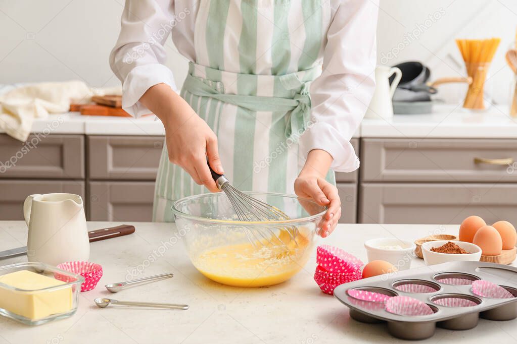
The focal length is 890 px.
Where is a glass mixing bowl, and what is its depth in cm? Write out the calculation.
Location: (246, 238)
Opposite edges: (179, 234), (313, 242)
Apparent size = √((313 - 179)² + (242 - 234)²) = 134 px
Real size ≈ 20.5 cm
Depth = focal length × real size / apparent size = 890 × 20.5 / 134 = 136.2 cm
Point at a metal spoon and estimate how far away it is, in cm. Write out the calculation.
Location: (165, 305)
Opposite edges: (93, 300), (187, 307)
Apparent size = √((187 - 93)² + (307 - 300)²) = 94 px
Real size ≈ 13.6 cm
Depth = focal length × real size / apparent size = 890 × 13.6 / 94 = 128.8 cm
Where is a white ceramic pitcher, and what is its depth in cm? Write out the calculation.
Location: (56, 228)
Opposite edges: (45, 193), (66, 261)
Apparent size = √((66 - 45)² + (261 - 193)²) = 71 px
Real size ≈ 11.0 cm
Depth = focal length × real size / apparent size = 890 × 11.0 / 71 = 137.9 cm
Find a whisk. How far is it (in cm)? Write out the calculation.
Location: (254, 213)
Opposite edges: (208, 166), (296, 245)
Apparent size = √((296 - 208)² + (245 - 166)²) = 118 px
Real size ≈ 19.5 cm
Depth = focal length × real size / apparent size = 890 × 19.5 / 118 = 147.1 cm
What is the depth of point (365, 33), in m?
1.715
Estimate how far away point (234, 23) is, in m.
1.744
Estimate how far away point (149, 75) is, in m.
1.599
